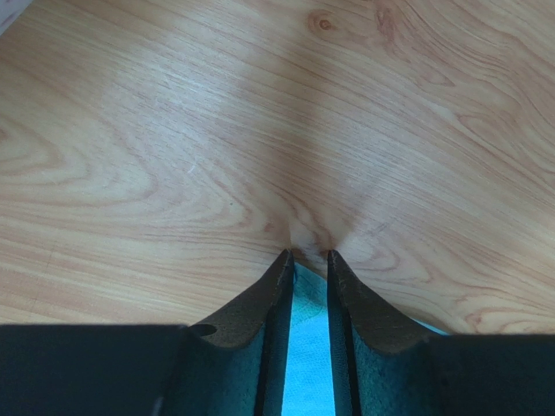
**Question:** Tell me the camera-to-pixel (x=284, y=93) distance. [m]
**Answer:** 0.123

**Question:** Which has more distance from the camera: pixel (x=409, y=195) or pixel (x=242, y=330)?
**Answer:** pixel (x=409, y=195)

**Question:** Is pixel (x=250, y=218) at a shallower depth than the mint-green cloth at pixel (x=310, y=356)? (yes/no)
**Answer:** Yes.

